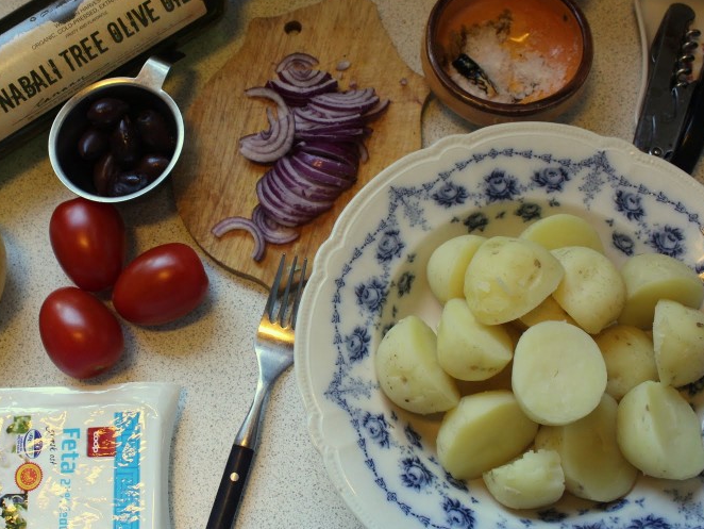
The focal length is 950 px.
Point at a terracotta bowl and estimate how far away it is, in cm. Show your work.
Location: (506, 48)
Edges: (424, 46), (591, 50)
Apparent size = sqrt((591 - 424)^2 + (50 - 46)^2) = 167 px
Physical size ≈ 10.6 cm
Depth = focal length * physical size / apparent size = 950 * 10.6 / 167 = 60.3 cm
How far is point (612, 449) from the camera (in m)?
0.496
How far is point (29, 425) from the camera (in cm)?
56.5
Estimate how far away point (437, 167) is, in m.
0.541
